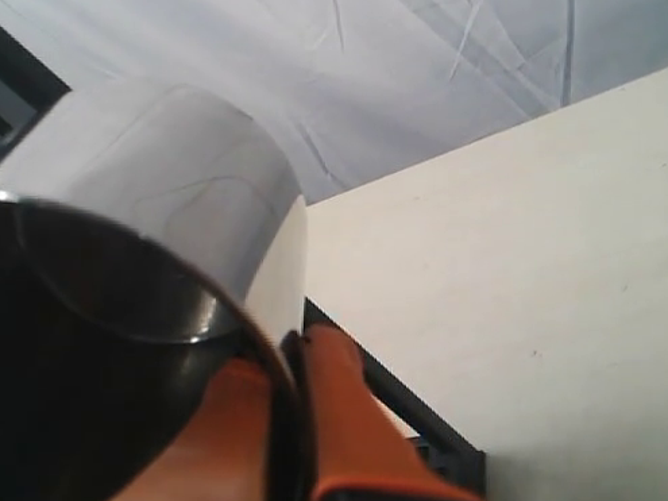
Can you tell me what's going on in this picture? Orange gripper fingers are at the edge of a shiny, dark-sided metallic object held close to the camera, with a pale flat surface and a wrinkled whitish sheet behind it.
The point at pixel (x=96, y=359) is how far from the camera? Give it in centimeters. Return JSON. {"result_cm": 16.1}
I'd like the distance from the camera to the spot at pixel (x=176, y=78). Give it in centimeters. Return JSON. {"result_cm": 71.4}
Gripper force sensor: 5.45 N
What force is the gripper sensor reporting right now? The gripper force sensor reads 5.45 N.
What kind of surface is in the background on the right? A pale, flat tabletop
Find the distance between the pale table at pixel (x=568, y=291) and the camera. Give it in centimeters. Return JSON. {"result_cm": 39.4}
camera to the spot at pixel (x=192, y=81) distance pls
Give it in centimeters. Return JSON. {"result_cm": 71.1}
